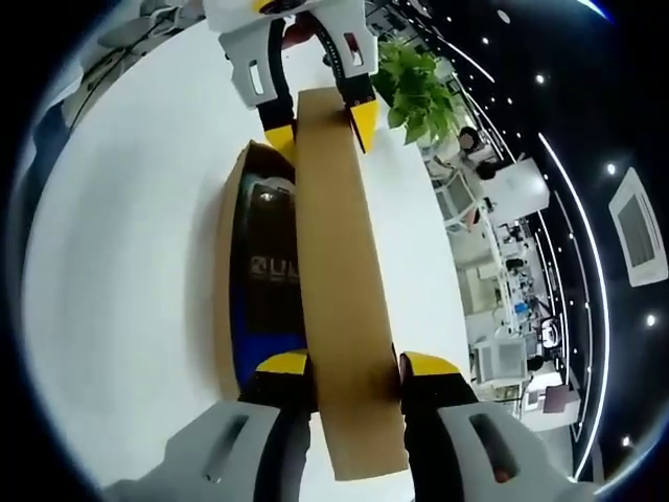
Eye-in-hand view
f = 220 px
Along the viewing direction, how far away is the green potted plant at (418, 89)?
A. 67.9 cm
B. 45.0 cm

B.

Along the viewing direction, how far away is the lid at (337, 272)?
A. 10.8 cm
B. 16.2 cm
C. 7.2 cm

A.

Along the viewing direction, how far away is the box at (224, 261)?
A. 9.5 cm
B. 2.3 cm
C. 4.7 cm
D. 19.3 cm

D.

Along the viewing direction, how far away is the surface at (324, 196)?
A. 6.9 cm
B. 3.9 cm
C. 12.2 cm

C.

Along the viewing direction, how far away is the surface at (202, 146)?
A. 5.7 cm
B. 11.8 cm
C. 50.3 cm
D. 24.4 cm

D.

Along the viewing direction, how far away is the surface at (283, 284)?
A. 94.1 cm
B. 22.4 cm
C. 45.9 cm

B.

